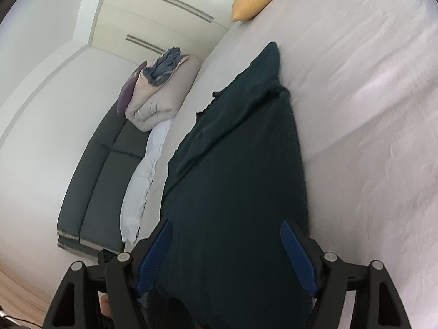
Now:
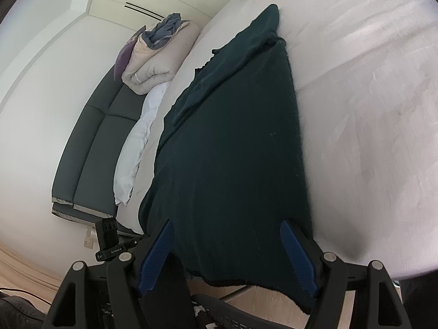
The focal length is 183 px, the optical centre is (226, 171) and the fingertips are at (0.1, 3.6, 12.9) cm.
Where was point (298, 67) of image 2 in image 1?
[306, 130]
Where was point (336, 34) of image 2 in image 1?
[345, 85]
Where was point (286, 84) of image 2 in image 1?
[293, 154]
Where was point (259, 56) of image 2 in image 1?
[261, 109]
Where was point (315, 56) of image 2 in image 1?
[324, 116]
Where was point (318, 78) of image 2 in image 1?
[328, 149]
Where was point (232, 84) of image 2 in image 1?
[235, 142]
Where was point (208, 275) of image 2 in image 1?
out of view
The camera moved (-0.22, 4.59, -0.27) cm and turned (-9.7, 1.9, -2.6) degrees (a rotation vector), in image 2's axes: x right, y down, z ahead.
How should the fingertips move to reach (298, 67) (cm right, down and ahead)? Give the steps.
Match in image 1: (306, 130)
Lens distortion: too large to triangulate
Depth: about 15.8 cm
Right of the camera: about 7.6 cm
Down from the camera: about -10.9 cm
From the fingertips = (right, down, depth) - fingertips = (7.6, -10.9, 15.8) - (0.1, 3.6, 12.9) = (7.5, -14.5, 2.9) cm
Between the fingers? no
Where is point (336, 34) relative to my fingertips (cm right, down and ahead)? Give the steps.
Match in image 1: (345, 85)
Lens distortion: too large to triangulate
Depth: about 12.3 cm
Right of the camera: about 11.5 cm
Down from the camera: about -14.3 cm
From the fingertips = (right, down, depth) - fingertips = (11.5, -14.3, 12.3) - (0.1, 3.6, 12.9) = (11.4, -17.9, -0.6) cm
Between the fingers? no
